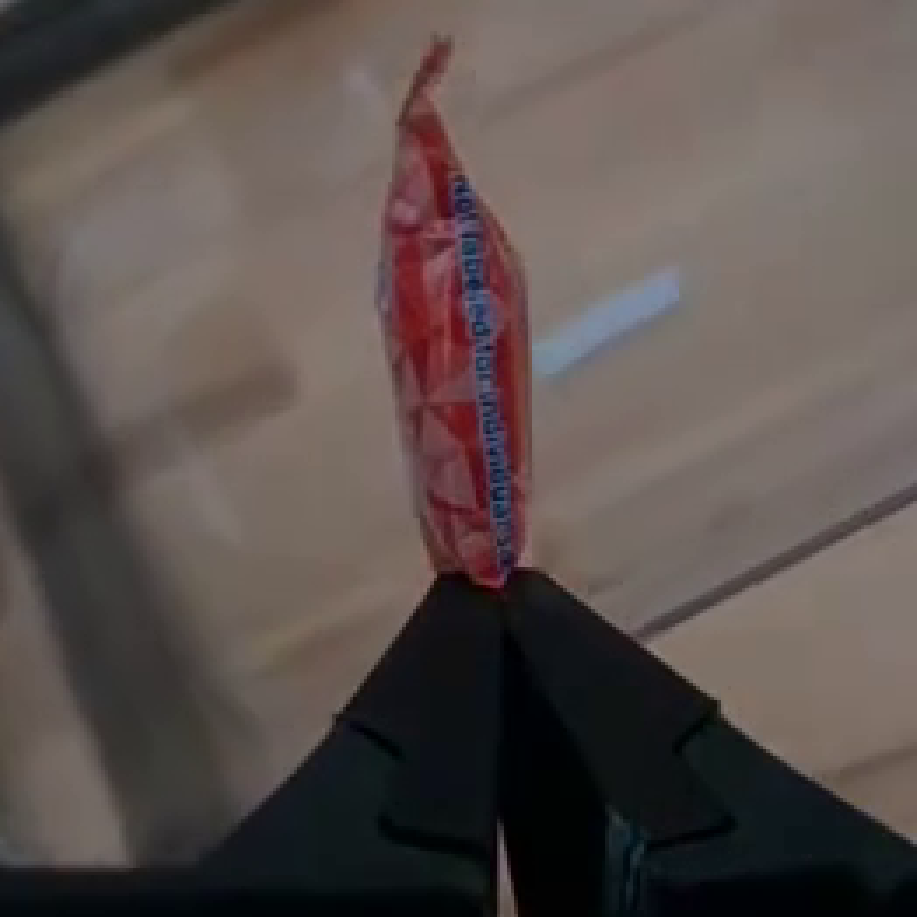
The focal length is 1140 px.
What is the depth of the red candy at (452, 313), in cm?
11.2
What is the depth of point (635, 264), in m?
0.27
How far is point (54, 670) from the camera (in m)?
0.27
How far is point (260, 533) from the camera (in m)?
0.27
